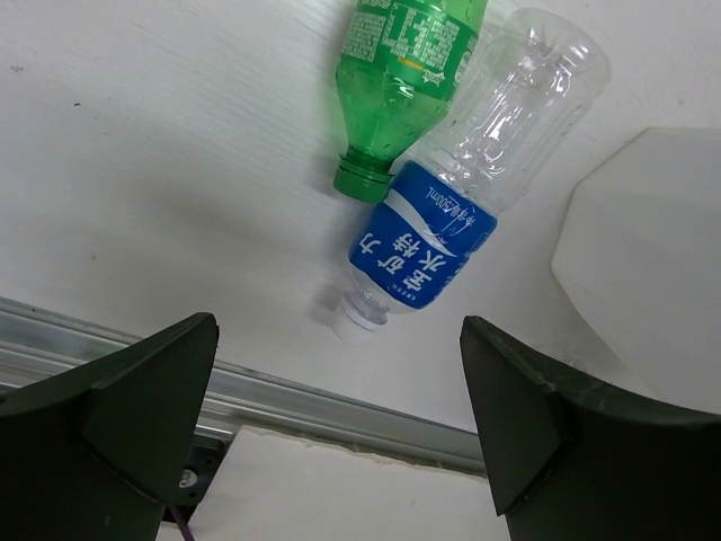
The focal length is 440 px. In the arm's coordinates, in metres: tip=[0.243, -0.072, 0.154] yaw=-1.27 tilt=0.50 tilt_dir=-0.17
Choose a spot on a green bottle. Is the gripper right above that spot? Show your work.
Green bottle: at (409, 47)
Spot straight below the gripper: (290, 204)
Offset right in the picture ≈ 0.052 m
Offset up in the picture ≈ 0.086 m
Picture right, in the arm's axes = (cos(yaw), sin(yaw)) = (cos(-1.27), sin(-1.27)) = (0.296, -0.955)
Picture up, in the arm's axes = (-sin(yaw), cos(yaw)) = (0.955, 0.296)
Move = offset right * picture right + offset up * picture up = 0.052 * (0.296, -0.955) + 0.086 * (0.955, 0.296) = (0.098, -0.024) m
Target = tip + move = (0.243, -0.072) + (0.098, -0.024) = (0.341, -0.096) m
Distance to move = sqrt(0.098^2 + (-0.024)^2) = 0.101 m
Lined up (within 0.02 m)? 0.101 >= 0.02, so no
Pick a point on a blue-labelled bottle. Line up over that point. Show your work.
Blue-labelled bottle: at (542, 72)
Spot straight below the gripper: (290, 204)
Offset right in the picture ≈ 0.129 m
Offset up in the picture ≈ 0.076 m
Picture right, in the arm's axes = (cos(yaw), sin(yaw)) = (cos(-1.27), sin(-1.27)) = (0.296, -0.955)
Picture up, in the arm's axes = (-sin(yaw), cos(yaw)) = (0.955, 0.296)
Move = offset right * picture right + offset up * picture up = 0.129 * (0.296, -0.955) + 0.076 * (0.955, 0.296) = (0.111, -0.101) m
Target = tip + move = (0.243, -0.072) + (0.111, -0.101) = (0.354, -0.173) m
Distance to move = sqrt(0.111^2 + (-0.101)^2) = 0.150 m
Lined up before the move (within 0.02 m)? 0.150 >= 0.02, so no
